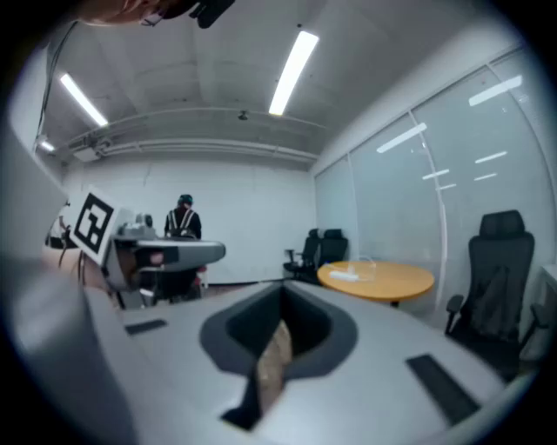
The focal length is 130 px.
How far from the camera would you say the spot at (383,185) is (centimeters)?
132.7 centimeters, roughly.

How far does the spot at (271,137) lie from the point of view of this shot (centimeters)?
Maybe 271.7 centimeters.

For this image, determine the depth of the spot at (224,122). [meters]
Maybe 2.318 meters.

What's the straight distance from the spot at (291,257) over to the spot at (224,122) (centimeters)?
The distance is about 323.7 centimeters.

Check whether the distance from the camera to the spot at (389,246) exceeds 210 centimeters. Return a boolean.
false

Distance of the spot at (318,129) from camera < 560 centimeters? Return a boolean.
true

